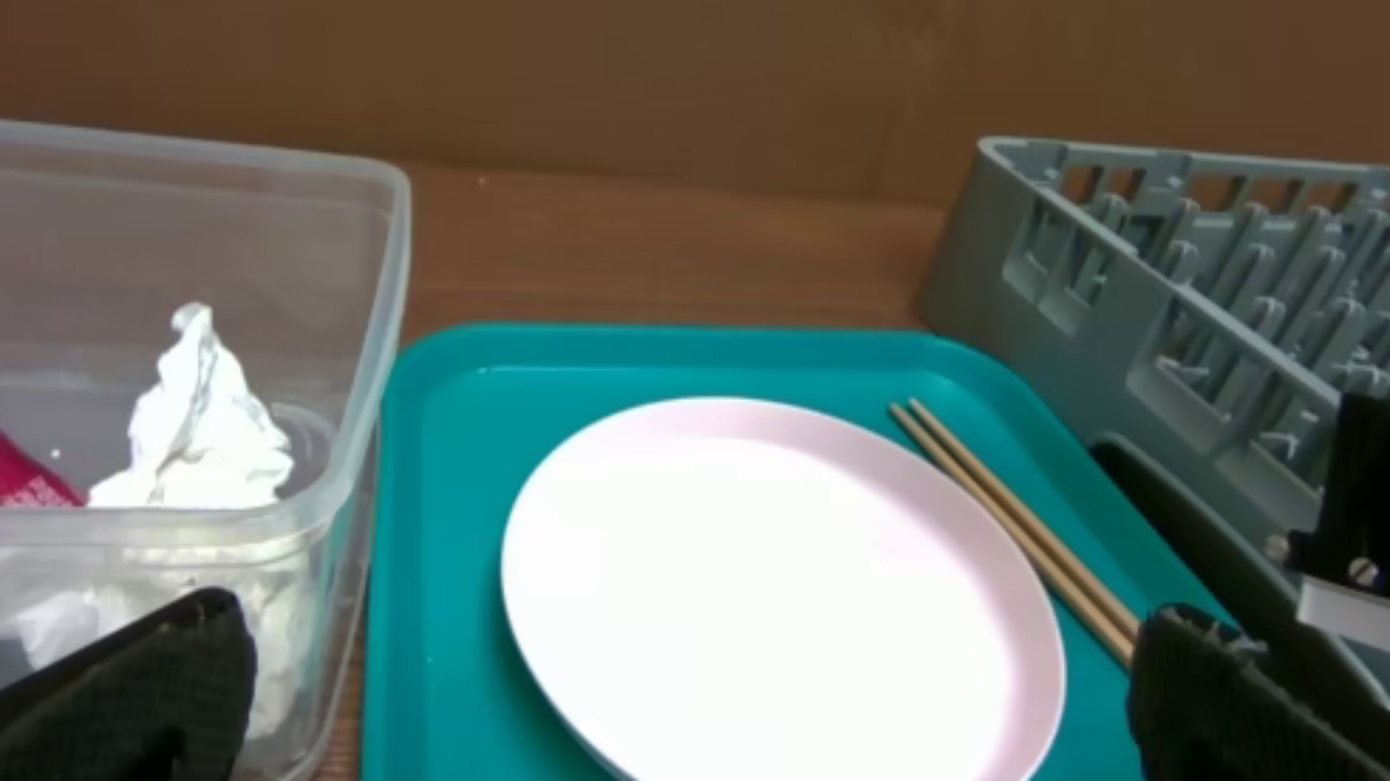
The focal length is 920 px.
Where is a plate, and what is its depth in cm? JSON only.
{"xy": [779, 609], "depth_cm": 31.5}
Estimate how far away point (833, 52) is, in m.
0.606
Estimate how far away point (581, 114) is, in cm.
59.7
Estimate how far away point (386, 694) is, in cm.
25.6
